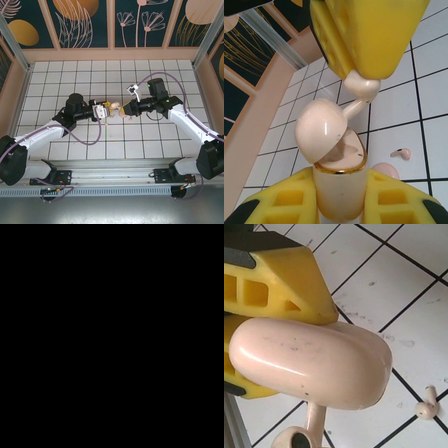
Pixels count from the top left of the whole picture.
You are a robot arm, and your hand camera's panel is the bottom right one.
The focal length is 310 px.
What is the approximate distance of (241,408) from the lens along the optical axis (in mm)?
424

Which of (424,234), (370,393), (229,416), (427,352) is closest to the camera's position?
(370,393)

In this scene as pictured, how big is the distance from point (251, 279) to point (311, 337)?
0.042 m

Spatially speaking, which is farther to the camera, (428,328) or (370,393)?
(428,328)

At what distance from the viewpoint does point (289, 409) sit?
1.241 feet

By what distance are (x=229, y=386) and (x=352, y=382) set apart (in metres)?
0.077

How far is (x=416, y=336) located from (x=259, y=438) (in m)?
0.226

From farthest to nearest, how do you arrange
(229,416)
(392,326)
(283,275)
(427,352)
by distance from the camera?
(229,416) → (392,326) → (427,352) → (283,275)

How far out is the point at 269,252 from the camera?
0.115 meters

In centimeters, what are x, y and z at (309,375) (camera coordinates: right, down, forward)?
(-0.7, 1.1, 8.5)

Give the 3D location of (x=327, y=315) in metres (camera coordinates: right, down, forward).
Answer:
(-0.003, -0.008, 0.122)

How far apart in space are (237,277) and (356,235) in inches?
14.39

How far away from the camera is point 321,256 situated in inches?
18.73

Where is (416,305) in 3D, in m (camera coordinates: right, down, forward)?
(0.085, -0.033, 0.352)

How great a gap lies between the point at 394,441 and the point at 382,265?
0.215m

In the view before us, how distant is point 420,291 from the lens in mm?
359

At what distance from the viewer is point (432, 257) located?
14.57 inches

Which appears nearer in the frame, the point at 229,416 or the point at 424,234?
the point at 424,234

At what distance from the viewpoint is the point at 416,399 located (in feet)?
1.006

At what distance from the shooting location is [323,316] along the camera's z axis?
0.119m

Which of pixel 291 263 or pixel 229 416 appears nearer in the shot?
pixel 291 263

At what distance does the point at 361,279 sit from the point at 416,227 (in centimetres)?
8.8

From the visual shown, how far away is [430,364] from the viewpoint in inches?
12.38
